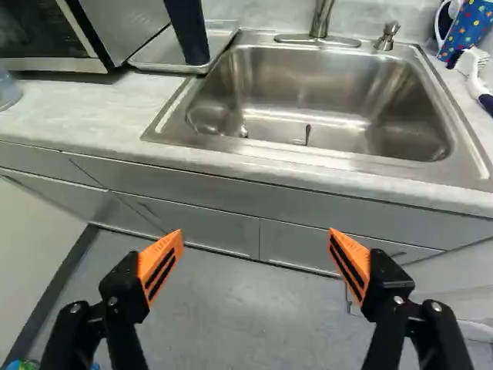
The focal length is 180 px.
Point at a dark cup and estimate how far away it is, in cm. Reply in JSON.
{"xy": [189, 35], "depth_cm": 44.3}
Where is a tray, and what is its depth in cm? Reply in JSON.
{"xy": [158, 62], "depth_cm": 48.9}
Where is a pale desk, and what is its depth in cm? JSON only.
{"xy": [69, 112], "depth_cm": 40.9}
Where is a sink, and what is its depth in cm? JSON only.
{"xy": [308, 153], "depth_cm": 32.1}
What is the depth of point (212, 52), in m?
0.529
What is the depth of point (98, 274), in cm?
102.7
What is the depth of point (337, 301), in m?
0.942
